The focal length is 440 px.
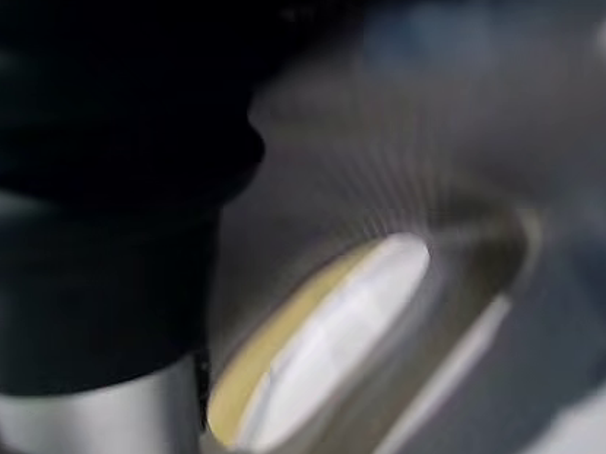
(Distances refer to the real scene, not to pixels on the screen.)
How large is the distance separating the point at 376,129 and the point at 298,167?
15 millimetres

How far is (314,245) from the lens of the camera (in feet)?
0.273

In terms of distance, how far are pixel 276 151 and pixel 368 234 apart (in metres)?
0.024

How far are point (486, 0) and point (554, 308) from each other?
0.048 meters

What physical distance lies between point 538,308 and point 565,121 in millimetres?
32

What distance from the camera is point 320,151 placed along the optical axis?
7.2 cm

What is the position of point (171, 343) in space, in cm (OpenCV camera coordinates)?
(-1.4, 1.2, 5.0)

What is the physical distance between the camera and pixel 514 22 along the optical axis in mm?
67

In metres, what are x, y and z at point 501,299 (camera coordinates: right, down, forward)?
(0.031, 0.011, 0.066)

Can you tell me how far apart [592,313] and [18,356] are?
7.0cm

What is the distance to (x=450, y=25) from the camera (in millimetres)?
64

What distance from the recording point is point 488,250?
0.239 feet

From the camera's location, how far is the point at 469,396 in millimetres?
61

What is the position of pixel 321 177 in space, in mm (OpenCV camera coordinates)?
(3, -9, 75)

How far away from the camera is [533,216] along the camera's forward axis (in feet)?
0.228

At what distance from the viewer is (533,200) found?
70mm

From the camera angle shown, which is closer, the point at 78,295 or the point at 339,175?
the point at 78,295

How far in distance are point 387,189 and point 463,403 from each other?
1.44 inches

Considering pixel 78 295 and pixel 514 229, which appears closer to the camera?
pixel 78 295

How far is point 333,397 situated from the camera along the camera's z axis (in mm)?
65
